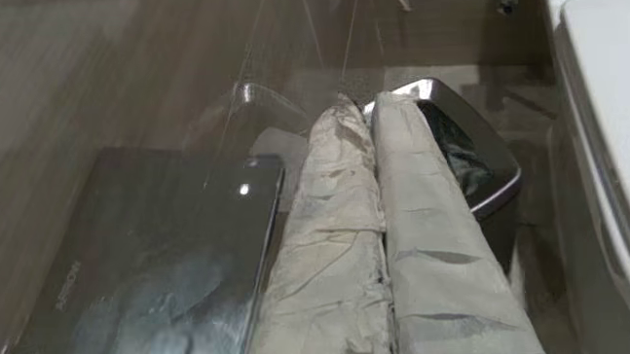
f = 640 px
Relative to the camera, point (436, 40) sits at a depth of 124.0 cm.
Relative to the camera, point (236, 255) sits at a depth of 29.2 cm.
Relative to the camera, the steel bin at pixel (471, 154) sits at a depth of 81.8 cm.
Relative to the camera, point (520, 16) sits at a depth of 114.5 cm.
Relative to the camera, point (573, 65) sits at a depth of 65.1 cm.
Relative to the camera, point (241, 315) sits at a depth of 27.6 cm.
